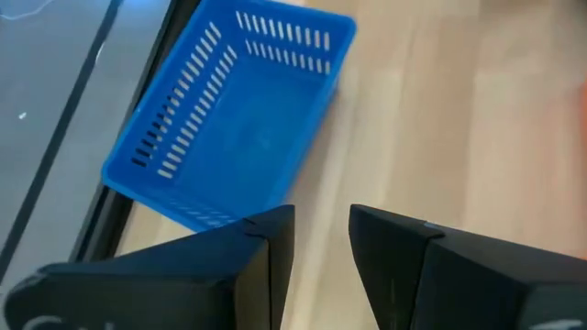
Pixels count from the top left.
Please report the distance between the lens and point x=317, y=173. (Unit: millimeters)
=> 236
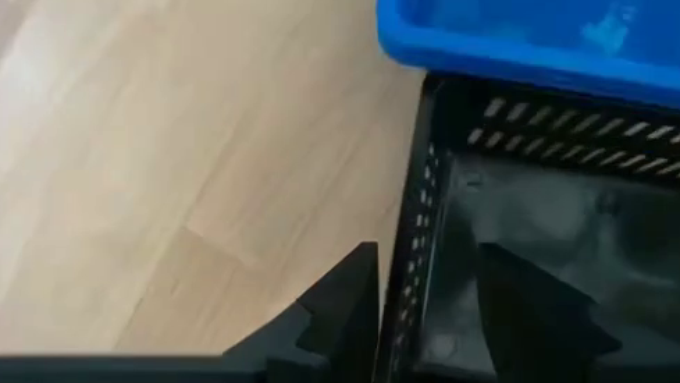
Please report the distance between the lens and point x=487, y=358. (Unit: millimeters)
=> 166
